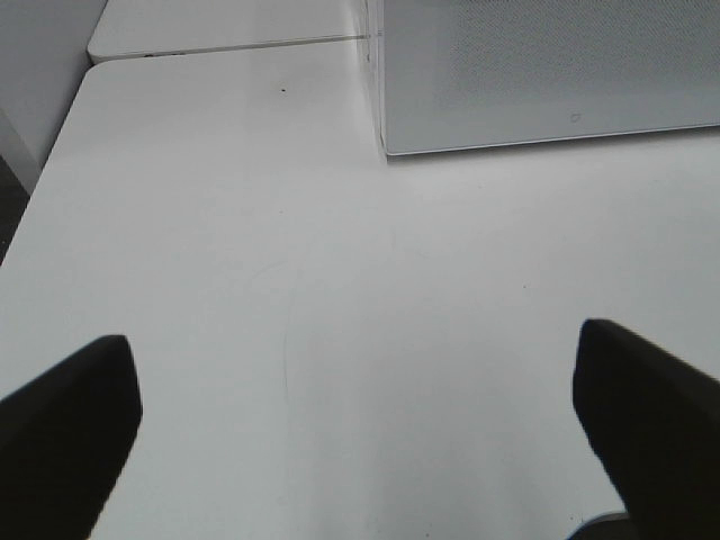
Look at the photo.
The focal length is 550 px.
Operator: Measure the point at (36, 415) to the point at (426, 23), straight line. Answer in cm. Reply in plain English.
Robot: The point at (426, 23) lies at a distance from the point at (36, 415) of about 40.4 centimeters.
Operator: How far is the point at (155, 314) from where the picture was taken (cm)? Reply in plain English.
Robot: Looking through the camera, the point at (155, 314) is about 43.9 centimeters away.
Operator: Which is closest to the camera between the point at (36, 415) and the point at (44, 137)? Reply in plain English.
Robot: Of the point at (36, 415) and the point at (44, 137), nearest the camera position is the point at (36, 415).
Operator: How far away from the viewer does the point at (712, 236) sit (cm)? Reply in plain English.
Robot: Relative to the camera, the point at (712, 236) sits at a depth of 45.5 centimeters.
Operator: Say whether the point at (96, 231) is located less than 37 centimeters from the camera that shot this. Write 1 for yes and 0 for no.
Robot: 0
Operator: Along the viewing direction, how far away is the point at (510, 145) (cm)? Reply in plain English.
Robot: The distance from the camera to the point at (510, 145) is 54.4 centimeters.
